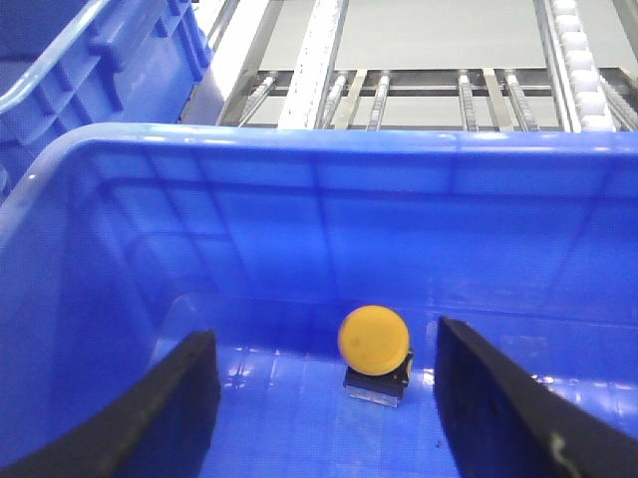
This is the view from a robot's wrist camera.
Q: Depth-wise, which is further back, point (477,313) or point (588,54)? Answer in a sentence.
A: That would be point (588,54).
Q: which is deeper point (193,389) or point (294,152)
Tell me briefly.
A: Point (294,152), I'd say.
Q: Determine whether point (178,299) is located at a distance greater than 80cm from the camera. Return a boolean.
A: False
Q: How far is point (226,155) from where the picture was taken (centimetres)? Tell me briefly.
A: Around 25.8cm.
